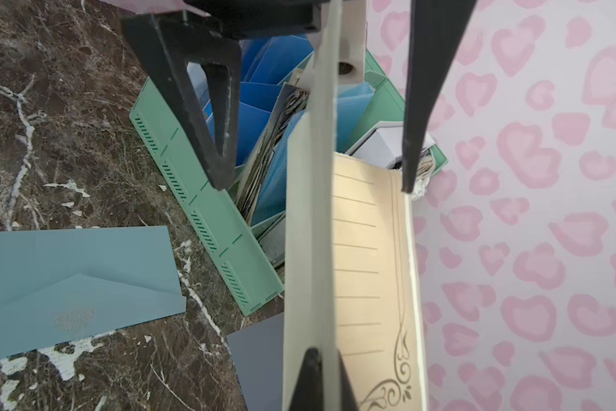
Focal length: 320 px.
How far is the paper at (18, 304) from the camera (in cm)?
28.6
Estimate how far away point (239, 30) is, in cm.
15.7
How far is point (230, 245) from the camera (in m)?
0.42
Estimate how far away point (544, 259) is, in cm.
47.6
